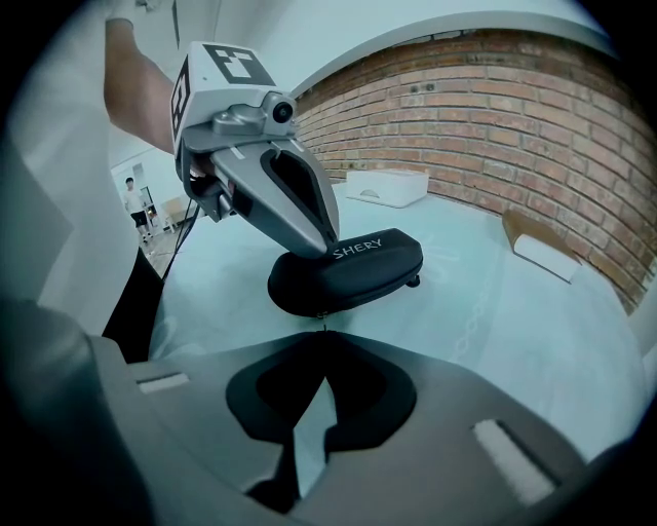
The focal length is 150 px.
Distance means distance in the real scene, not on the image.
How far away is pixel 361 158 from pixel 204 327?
0.95m

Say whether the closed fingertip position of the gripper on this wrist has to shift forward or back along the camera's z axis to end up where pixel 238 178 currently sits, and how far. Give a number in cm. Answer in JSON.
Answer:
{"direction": "back", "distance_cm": 2.9}

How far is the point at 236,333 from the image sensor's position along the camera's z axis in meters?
0.13

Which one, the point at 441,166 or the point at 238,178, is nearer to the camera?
the point at 238,178

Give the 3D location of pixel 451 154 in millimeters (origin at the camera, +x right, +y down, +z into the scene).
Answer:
(456, -393, 429)

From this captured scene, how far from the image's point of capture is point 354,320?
13.6 cm

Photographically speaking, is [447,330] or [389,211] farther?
[389,211]

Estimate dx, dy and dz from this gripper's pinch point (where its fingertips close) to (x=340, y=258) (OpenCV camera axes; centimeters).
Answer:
(1.5, -5.3, 1.2)

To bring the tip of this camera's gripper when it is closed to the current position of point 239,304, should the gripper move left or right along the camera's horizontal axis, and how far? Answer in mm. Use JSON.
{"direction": "left", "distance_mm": 95}

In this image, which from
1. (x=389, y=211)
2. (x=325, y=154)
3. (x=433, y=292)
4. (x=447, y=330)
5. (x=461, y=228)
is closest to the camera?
(x=447, y=330)

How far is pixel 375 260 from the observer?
12.0 centimetres

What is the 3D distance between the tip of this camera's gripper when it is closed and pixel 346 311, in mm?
44

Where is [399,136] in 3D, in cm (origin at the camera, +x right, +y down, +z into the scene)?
(31.2, -54.8, 55.2)

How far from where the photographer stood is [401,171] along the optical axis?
0.52 meters

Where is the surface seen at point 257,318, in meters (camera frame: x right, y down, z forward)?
(-0.073, 0.061, 0.142)

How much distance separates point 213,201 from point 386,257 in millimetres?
168

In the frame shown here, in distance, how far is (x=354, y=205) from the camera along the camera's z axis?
425 millimetres

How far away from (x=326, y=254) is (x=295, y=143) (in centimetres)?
11.0

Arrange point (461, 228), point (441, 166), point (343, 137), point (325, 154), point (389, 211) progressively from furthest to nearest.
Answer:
point (325, 154) → point (343, 137) → point (441, 166) → point (389, 211) → point (461, 228)

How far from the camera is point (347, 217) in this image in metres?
0.35

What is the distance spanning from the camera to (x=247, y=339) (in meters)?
0.12

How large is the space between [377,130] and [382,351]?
89.6cm

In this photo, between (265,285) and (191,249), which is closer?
(265,285)

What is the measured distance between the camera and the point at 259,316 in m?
0.14

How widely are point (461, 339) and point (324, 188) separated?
18.0 centimetres

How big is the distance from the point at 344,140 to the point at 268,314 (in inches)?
40.40

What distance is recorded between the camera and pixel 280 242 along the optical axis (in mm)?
106
